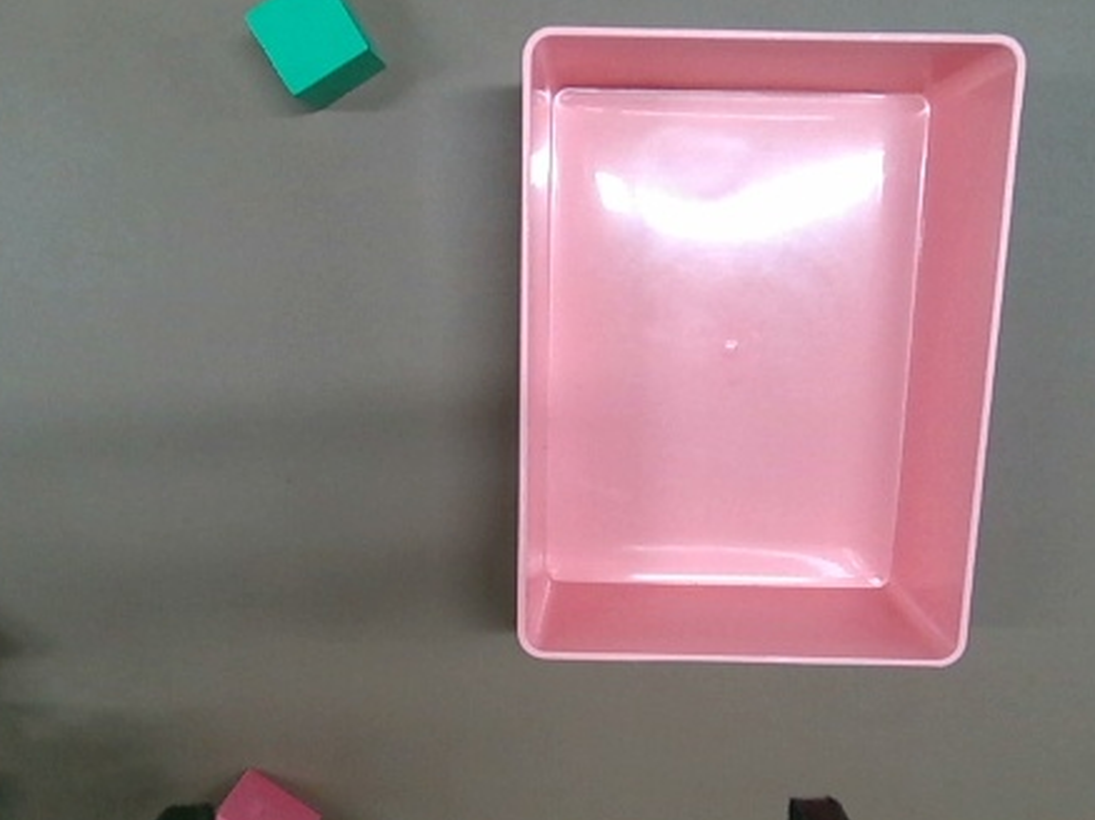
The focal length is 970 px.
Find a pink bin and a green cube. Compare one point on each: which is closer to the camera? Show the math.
Pink bin: pixel (766, 213), depth ≈ 56.9 cm
Green cube: pixel (316, 43), depth ≈ 50.8 cm
Depths: 50.8 < 56.9
Answer: green cube
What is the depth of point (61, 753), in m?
0.65
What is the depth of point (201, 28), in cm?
55.3
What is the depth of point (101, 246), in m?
0.58
